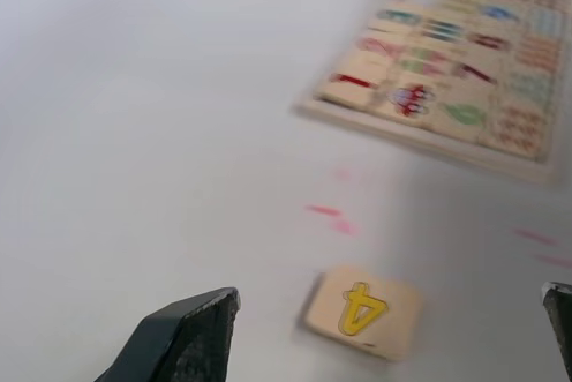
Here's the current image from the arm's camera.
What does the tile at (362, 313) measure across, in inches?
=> 1.4 inches.
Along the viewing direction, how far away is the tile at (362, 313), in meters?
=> 0.159 meters.
